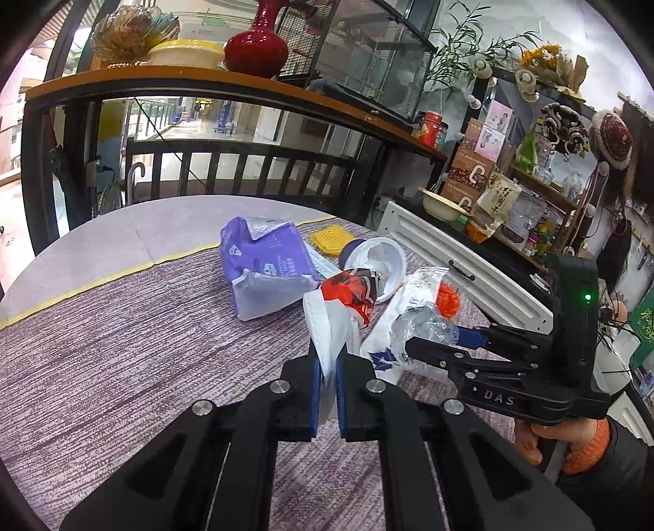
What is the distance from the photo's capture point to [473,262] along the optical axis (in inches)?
29.47

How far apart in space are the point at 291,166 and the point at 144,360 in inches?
50.88

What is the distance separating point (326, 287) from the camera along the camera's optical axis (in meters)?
0.14

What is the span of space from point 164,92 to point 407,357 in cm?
89.1

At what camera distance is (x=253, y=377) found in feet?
0.65

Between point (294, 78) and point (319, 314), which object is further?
point (294, 78)

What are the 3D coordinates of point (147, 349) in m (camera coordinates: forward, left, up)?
(0.178, 0.165, -0.068)

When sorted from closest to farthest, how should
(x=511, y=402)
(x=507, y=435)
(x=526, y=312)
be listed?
(x=511, y=402) < (x=507, y=435) < (x=526, y=312)

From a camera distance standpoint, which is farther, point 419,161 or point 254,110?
point 419,161

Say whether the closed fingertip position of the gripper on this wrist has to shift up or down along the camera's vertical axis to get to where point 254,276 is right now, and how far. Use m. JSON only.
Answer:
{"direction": "up", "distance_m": 0.033}

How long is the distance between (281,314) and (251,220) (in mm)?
139

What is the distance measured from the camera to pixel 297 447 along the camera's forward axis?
0.512 ft

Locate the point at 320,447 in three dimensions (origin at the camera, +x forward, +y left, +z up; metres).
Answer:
(0.161, 0.005, -0.134)

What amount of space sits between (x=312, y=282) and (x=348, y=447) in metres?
0.15

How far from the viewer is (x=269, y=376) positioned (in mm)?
205

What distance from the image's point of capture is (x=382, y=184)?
1449 millimetres

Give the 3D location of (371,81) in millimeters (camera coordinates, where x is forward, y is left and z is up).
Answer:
(1055, -240, 1052)

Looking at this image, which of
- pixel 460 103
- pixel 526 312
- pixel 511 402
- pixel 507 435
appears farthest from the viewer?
pixel 460 103

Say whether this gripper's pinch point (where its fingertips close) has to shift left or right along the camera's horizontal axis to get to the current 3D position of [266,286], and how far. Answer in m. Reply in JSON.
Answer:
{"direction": "left", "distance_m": 0.054}

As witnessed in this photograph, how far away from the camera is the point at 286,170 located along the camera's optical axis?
1282 mm

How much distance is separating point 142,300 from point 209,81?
44.5 cm

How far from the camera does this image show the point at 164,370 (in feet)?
0.56

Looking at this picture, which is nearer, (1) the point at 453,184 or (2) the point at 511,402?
(2) the point at 511,402

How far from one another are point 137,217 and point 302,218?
0.34 m

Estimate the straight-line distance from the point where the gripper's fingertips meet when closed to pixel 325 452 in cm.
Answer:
10.6

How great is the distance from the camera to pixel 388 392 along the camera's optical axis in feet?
0.24

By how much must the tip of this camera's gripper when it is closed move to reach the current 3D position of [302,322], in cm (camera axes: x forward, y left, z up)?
(14.4, 2.8, -1.9)
